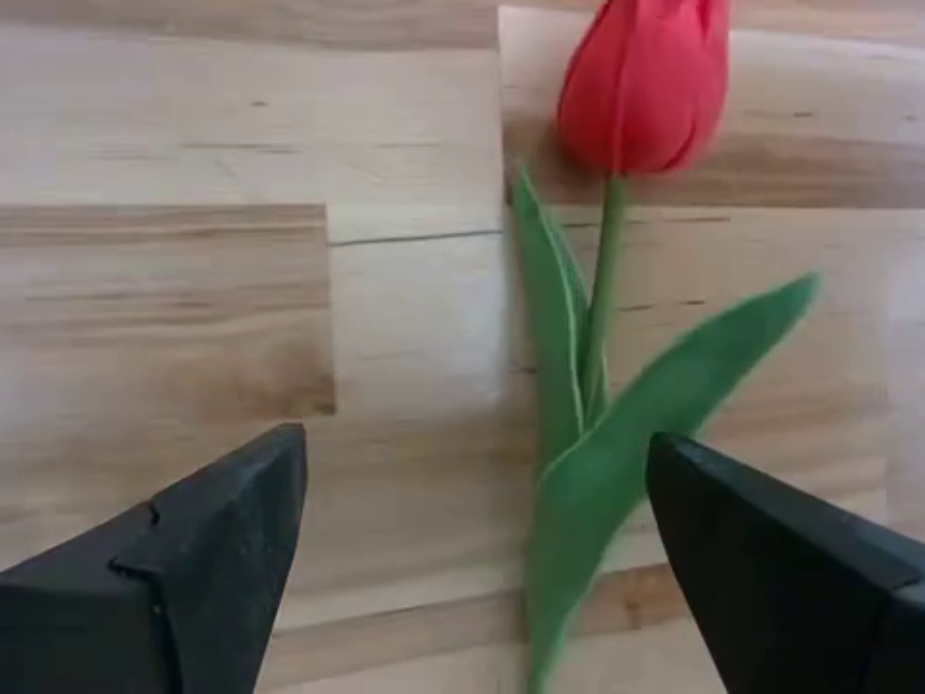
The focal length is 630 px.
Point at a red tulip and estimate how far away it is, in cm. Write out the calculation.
Location: (642, 99)
Edge pixels: (563, 86), (725, 86)
Size in pixels = 725 − 563 = 162 px
Physical size ≈ 3.2 cm
Depth = focal length × physical size / size in pixels = 630 × 3.2 / 162 = 12.4 cm
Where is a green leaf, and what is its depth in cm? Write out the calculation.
Location: (555, 305)
Edge pixels: (530, 318), (584, 312)
Size in pixels = √((584 − 530)² + (318 − 312)²) = 54 px
Physical size ≈ 1.2 cm
Depth = focal length × physical size / size in pixels = 630 × 1.2 / 54 = 14.0 cm
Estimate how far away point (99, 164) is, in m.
0.12
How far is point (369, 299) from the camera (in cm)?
13.4
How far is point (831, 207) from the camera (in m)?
0.17
